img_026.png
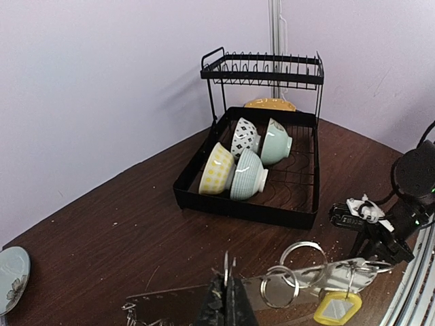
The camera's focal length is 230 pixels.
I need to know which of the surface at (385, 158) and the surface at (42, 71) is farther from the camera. The surface at (385, 158)
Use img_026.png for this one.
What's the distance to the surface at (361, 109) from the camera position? 68.1cm
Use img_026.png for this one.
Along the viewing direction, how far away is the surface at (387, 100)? 58.6cm
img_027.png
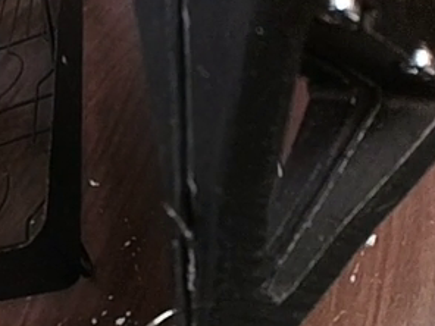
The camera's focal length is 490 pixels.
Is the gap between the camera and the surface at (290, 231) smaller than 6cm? No
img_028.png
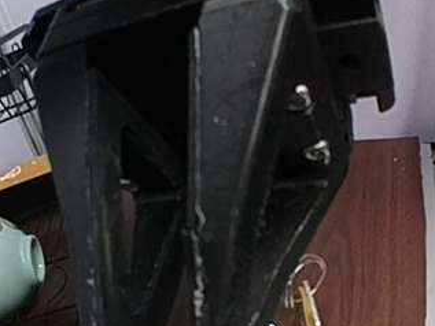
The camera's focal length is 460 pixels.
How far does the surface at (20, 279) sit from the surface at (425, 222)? 40.9cm
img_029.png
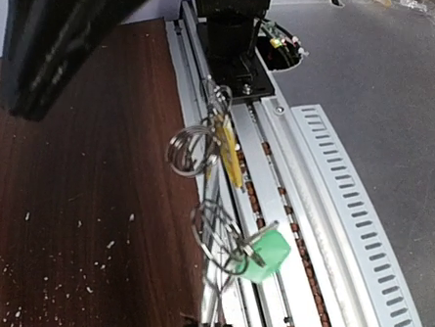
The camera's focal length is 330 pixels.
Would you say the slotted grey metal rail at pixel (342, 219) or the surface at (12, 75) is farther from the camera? The slotted grey metal rail at pixel (342, 219)
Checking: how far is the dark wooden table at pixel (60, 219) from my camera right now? 29.8cm
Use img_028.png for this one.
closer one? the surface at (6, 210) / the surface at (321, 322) The surface at (321, 322)
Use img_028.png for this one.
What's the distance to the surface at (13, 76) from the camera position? 36.0cm
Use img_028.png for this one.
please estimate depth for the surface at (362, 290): 37.9cm
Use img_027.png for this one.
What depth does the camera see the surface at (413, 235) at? 25.9cm
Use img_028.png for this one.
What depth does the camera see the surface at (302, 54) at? 9.3cm
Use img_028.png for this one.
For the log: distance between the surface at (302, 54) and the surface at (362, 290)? 33.4cm
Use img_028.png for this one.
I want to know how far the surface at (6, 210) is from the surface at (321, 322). 47.3cm
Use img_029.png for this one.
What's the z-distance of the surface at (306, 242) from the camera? 28.0cm
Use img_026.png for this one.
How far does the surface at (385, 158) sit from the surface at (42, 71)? 93.2cm
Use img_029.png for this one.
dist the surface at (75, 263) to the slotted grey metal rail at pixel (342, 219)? 24.9cm
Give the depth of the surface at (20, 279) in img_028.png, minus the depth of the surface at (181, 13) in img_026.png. -12.0cm
